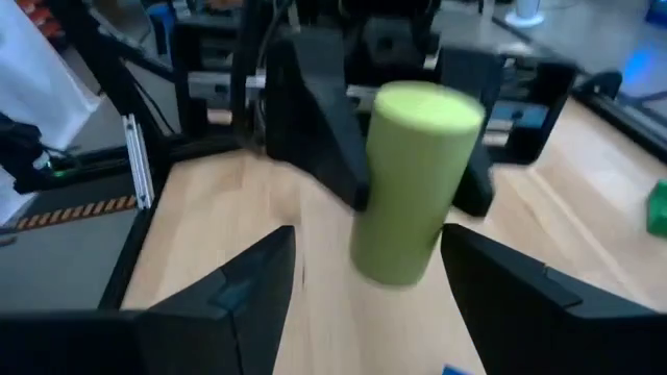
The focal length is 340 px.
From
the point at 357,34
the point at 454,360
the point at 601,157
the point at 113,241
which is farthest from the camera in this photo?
the point at 113,241

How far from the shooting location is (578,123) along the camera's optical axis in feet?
1.715

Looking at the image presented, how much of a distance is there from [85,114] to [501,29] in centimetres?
361.4

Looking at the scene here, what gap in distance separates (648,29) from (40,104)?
14.264ft

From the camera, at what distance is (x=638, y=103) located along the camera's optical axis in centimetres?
51.2

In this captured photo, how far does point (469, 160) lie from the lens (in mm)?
101

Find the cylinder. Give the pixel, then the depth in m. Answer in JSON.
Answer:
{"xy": [411, 182], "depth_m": 0.095}

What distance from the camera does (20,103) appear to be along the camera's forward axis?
2.158 meters

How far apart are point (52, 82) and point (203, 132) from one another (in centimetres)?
315.3

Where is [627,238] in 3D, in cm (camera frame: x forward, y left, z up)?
(37.1, -32.8, -5.9)

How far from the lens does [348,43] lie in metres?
0.158

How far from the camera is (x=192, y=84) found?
152 millimetres

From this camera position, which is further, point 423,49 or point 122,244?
point 122,244

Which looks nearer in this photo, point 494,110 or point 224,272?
point 224,272

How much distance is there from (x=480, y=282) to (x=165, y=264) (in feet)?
1.514

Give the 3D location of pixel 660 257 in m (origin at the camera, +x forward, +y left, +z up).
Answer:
(0.350, -0.342, -0.076)

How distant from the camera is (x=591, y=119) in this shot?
1.725 feet

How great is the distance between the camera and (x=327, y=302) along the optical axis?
0.375 metres
